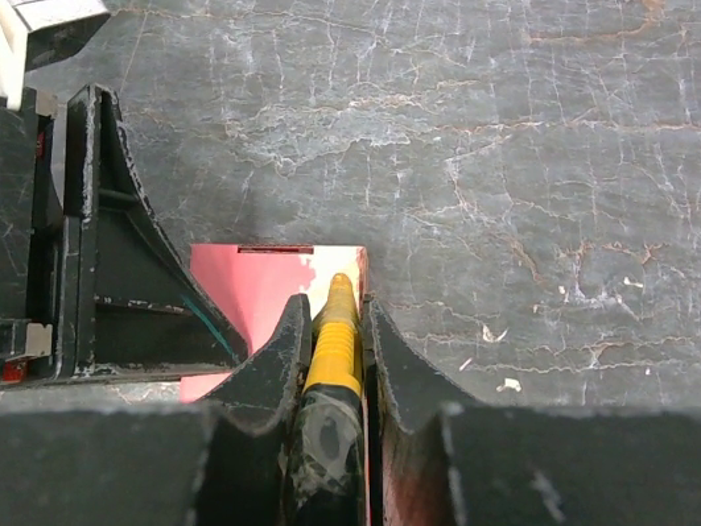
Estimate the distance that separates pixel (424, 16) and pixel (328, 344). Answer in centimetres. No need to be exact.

23 centimetres

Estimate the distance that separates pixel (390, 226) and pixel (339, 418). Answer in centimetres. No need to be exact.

18 centimetres

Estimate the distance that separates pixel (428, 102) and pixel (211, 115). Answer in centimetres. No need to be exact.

11 centimetres

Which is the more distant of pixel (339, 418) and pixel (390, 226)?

pixel (390, 226)

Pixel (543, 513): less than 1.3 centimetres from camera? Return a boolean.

false

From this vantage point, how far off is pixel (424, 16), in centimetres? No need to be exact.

27 centimetres

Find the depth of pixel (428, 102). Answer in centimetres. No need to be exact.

27 centimetres

